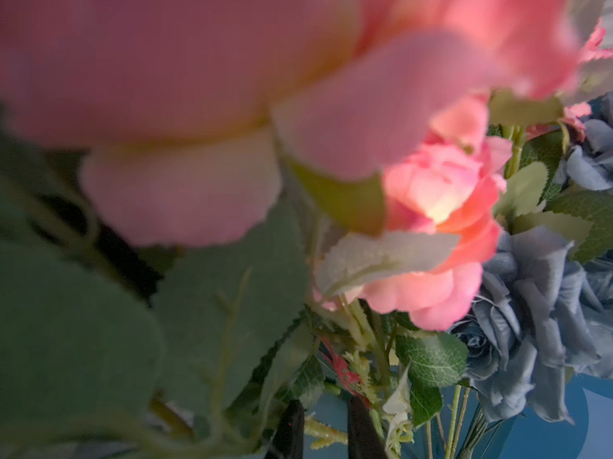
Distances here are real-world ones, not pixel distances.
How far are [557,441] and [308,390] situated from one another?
699 mm

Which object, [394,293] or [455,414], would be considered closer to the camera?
[394,293]

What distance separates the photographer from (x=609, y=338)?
4.63 inches

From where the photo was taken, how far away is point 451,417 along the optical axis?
0.245m

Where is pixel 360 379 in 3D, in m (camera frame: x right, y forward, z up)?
(0.021, 0.099, -0.053)

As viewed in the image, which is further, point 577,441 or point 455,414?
point 577,441

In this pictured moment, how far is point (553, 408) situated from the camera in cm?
10.5

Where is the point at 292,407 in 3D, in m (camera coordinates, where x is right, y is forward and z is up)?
(-0.004, 0.086, -0.055)

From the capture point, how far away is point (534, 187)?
0.383 ft

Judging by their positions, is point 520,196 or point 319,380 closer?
point 319,380

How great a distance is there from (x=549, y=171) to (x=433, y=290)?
13.4cm

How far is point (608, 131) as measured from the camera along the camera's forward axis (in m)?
0.128

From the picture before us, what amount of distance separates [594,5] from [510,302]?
103mm

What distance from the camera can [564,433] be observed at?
47.2cm

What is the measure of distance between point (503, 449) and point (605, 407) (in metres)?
0.211

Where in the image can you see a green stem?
(326,435)

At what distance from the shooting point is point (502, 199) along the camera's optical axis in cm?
11.5

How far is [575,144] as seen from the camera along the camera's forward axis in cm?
14.2
